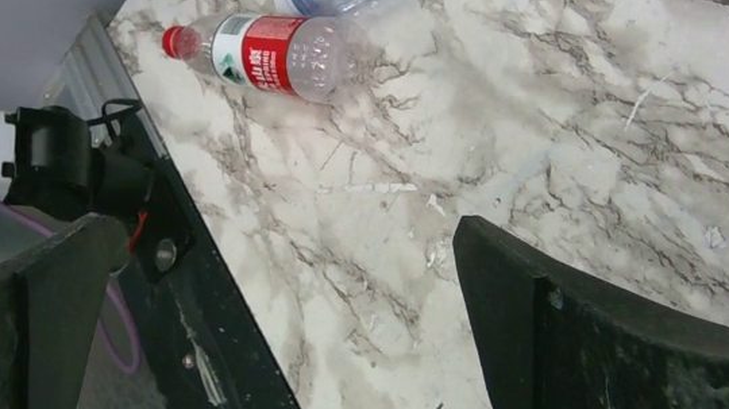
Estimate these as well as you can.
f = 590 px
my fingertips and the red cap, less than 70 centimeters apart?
yes
